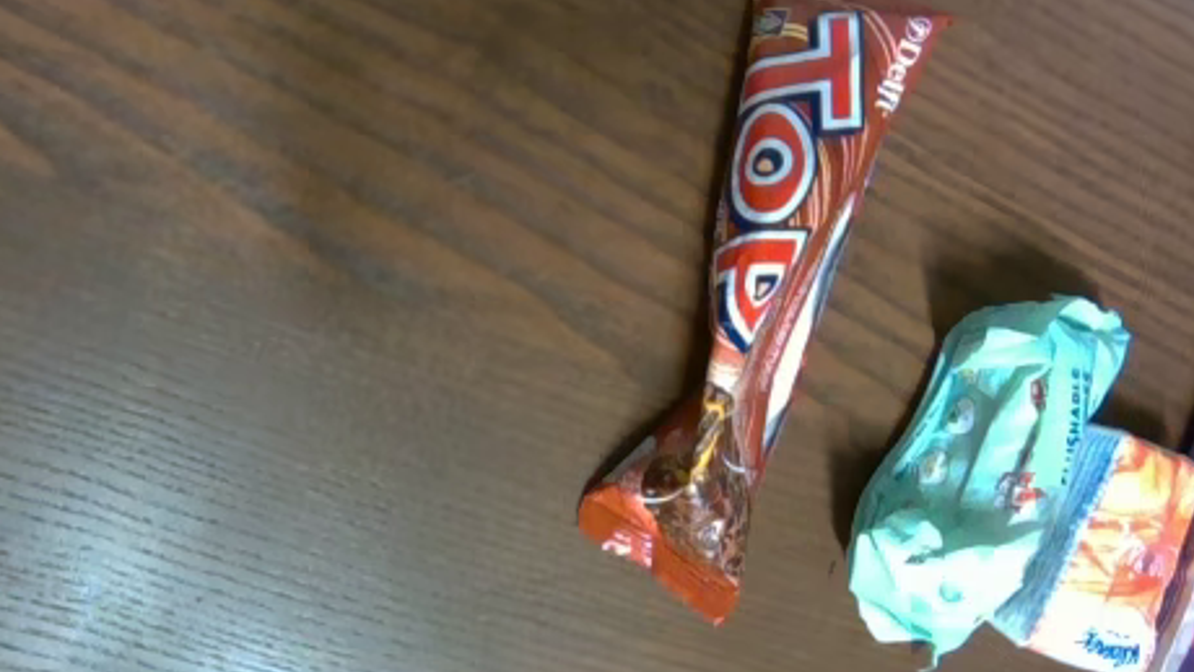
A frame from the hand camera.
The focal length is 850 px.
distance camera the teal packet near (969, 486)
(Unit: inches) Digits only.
9.5
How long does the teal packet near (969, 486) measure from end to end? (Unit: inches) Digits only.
4.3
